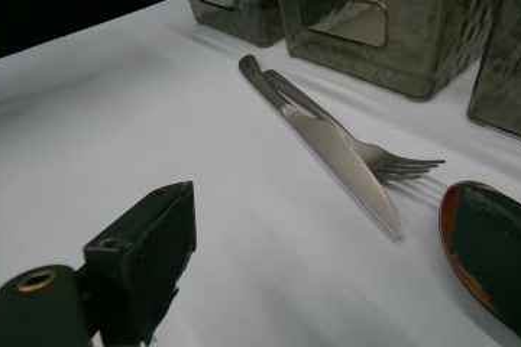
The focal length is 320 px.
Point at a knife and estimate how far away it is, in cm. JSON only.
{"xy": [317, 132], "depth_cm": 20.9}
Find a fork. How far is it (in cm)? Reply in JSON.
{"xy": [394, 168], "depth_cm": 17.7}
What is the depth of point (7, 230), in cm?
19.9
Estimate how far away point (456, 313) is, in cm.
12.4
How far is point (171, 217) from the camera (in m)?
0.08
